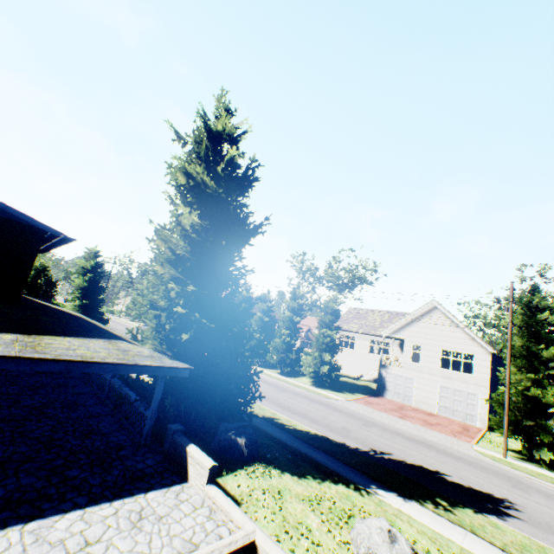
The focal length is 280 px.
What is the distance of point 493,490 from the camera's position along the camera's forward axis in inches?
499

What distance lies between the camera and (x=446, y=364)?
40312 millimetres

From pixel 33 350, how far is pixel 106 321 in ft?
83.6

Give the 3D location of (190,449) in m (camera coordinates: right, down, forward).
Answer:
(-2.75, 5.46, 8.77)

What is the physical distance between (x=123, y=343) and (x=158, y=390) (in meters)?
2.24

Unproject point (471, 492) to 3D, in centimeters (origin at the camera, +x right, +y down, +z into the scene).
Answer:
(842, 932, 1200)

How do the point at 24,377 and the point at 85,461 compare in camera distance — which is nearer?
the point at 85,461

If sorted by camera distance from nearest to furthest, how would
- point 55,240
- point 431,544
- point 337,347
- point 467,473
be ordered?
1. point 431,544
2. point 55,240
3. point 467,473
4. point 337,347

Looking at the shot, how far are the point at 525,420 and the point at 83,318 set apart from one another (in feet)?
99.6

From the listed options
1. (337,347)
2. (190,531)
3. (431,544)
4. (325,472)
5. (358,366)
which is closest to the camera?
(190,531)

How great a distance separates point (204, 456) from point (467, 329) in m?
27.8

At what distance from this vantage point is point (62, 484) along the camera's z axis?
23.5ft

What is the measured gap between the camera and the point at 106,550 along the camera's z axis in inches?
219

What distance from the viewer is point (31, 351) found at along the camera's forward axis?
24.6ft

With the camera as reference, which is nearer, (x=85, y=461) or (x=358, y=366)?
(x=85, y=461)

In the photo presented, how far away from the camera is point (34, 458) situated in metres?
7.97

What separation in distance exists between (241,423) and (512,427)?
19.5m

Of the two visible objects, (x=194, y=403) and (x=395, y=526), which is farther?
(x=194, y=403)

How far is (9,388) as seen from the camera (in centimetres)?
1259

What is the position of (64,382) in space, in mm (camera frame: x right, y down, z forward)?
(-11490, 5686, 14977)

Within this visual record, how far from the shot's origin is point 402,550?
21.7 ft

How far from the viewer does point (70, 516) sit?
620 centimetres

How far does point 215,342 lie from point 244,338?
7.47 feet
